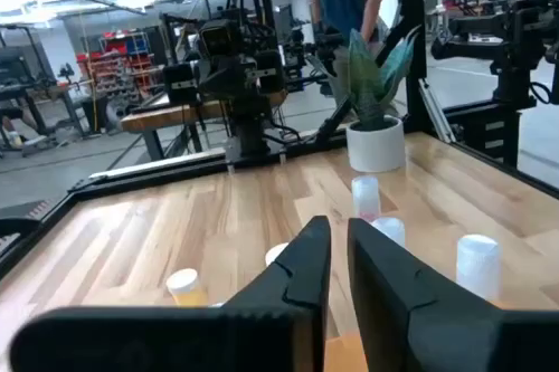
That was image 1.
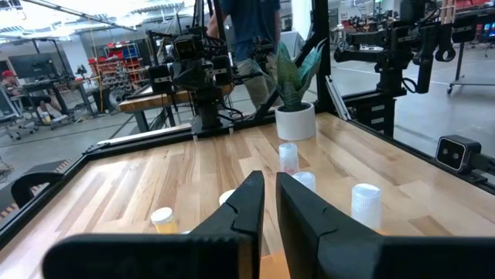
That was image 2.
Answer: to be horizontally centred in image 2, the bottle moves right.
